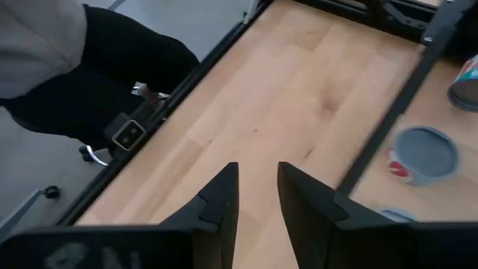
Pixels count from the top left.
I want to know the distance between the gripper fingertips and the blue-lidded tin @ (465,100). Report lengths in m. Number only.
Answer:
0.390
